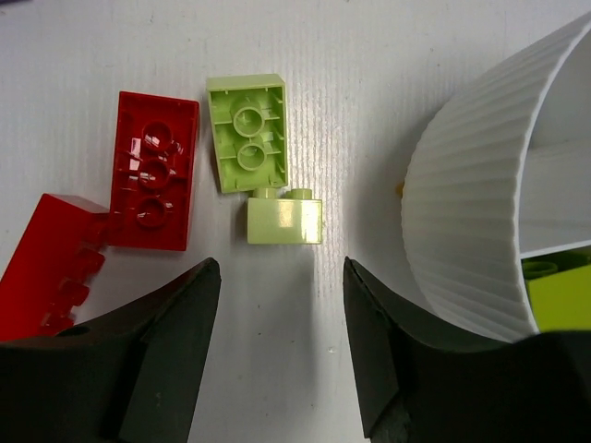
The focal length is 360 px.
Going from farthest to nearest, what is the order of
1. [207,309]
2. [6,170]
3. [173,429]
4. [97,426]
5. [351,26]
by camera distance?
[351,26] → [6,170] → [207,309] → [173,429] → [97,426]

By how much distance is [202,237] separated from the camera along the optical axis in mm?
176

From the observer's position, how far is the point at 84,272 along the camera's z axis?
0.150 metres

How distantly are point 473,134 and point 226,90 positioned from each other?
93 mm

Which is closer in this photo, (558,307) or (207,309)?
(558,307)

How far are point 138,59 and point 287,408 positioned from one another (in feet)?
0.613

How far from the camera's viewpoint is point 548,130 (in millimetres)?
161

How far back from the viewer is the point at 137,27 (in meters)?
0.166

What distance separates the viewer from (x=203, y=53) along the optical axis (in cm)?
17.2

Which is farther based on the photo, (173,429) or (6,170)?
(6,170)

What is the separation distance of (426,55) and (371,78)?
0.034 m

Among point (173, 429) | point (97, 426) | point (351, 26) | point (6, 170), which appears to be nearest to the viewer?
point (97, 426)

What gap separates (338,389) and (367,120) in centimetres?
14.2

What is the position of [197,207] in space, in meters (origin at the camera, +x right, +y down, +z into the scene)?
(-0.048, -0.010, 0.175)

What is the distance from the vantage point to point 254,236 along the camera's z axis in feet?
0.491

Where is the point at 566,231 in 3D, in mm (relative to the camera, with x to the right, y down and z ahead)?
(86, 1, 113)

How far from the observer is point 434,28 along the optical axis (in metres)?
0.191

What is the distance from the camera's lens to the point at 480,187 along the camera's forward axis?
0.110 meters

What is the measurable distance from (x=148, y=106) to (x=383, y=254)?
0.436 ft

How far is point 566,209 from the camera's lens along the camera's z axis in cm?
12.7

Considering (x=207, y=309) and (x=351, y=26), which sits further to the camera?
(x=351, y=26)

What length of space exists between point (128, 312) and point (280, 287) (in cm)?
10.1

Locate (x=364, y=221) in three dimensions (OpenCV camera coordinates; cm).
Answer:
(3.6, -0.3, 19.0)
